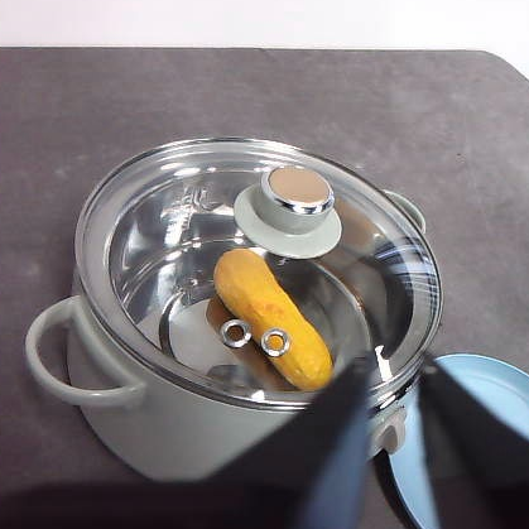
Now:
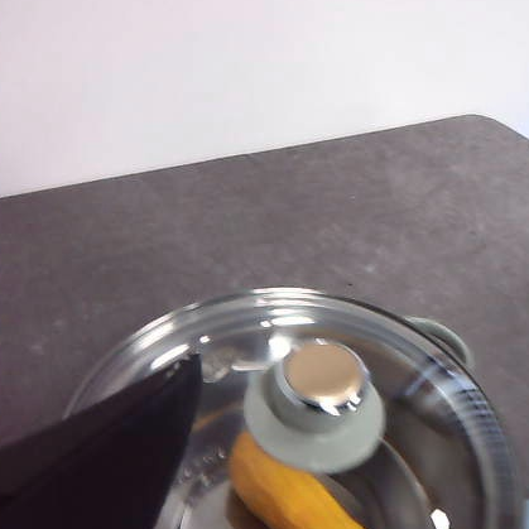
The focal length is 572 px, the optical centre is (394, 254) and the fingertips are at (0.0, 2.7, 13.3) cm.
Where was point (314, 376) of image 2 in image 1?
[291, 188]
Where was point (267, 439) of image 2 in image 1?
[249, 229]
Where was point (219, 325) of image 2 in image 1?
[223, 161]
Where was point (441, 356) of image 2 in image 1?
[398, 217]
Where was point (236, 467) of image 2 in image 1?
[221, 272]
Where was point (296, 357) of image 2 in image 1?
[279, 171]
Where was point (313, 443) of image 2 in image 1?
[282, 238]
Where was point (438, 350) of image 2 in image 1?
[398, 212]
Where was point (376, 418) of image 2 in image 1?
[335, 233]
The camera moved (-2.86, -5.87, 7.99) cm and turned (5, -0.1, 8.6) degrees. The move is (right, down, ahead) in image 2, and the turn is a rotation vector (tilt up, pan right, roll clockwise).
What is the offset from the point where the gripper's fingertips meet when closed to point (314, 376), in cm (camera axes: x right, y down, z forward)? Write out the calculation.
Match in image 1: (291, 188)
Lens distortion: small
Without the rotation = (291, 188) rotated by (-5, 0.1, -8.6) degrees = (288, 254)
Parallax in y = 254 - 376 = -122 px
Pixels from centre = 254 - 254 = 0 px
Depth = (focal length * move down - pixels from centre * move ahead) / parallax = (572 * (-5.87) - 0 * 7.99) / (-122) = (-3357.64 - 0) / (-122) = -3357.64 / (-122) = 27.5 cm
Right of the camera = (x - centre x) * depth / focal length = (314 - 394) * 27.5 / 572 = -3.8 cm
Down from the camera = (y - centre y) * depth / focal length = (376 - 254) * 27.5 / 572 = 5.9 cm
From the fingertips = (right, down, depth) - fingertips = (-3.8, 5.9, 27.5) - (0.0, 2.7, 13.3) = (-3.8, 3.2, 14.2) cm
Between the fingers? no
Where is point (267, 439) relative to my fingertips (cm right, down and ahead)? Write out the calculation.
Match in image 1: (249, 229)
Lens distortion: small
Without the rotation = (249, 229) rotated by (-5, 0.1, -8.6) degrees = (251, 301)
Parallax in y = 301 - 439 = -138 px
Pixels from centre = 301 - 254 = 47 px
Depth = (focal length * move down - pixels from centre * move ahead) / parallax = (572 * (-5.87) - 47 * 7.99) / (-138) = (-3357.64 - 375.53) / (-138) = -3733.17 / (-138) = 27.1 cm
Right of the camera = (x - centre x) * depth / focal length = (267 - 394) * 27.1 / 572 = -6.0 cm
Down from the camera = (y - centre y) * depth / focal length = (439 - 254) * 27.1 / 572 = 8.8 cm
From the fingertips = (right, down, depth) - fingertips = (-6.0, 8.8, 27.1) - (0.0, 2.7, 13.3) = (-6.0, 6.1, 13.8) cm
Between the fingers? no
